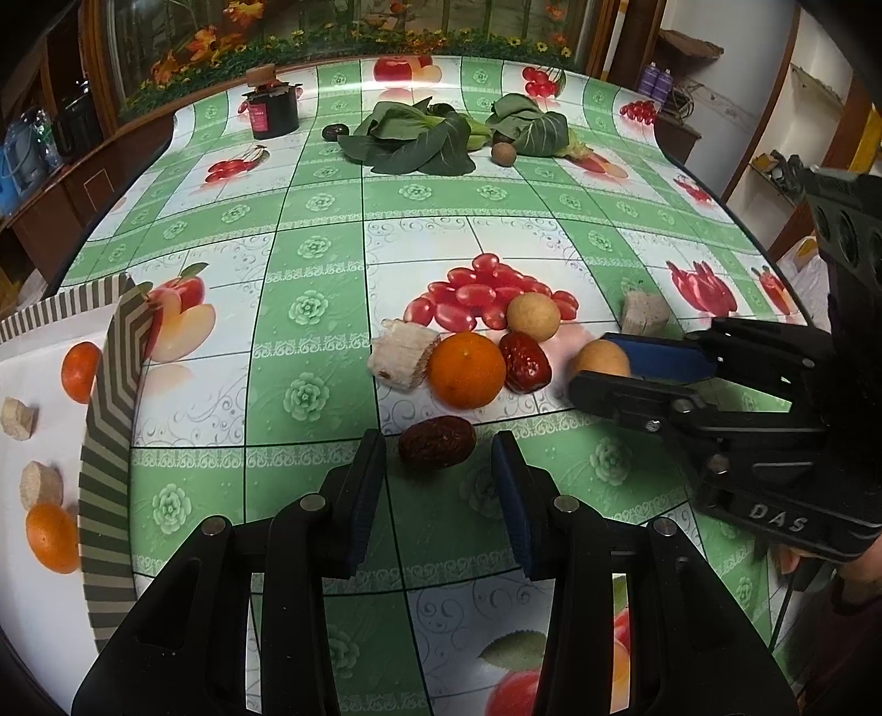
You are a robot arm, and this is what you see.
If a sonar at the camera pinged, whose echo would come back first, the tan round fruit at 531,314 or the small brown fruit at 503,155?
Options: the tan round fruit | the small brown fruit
the tan round fruit
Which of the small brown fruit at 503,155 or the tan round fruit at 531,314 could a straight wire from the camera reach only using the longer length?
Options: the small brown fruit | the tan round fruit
the small brown fruit
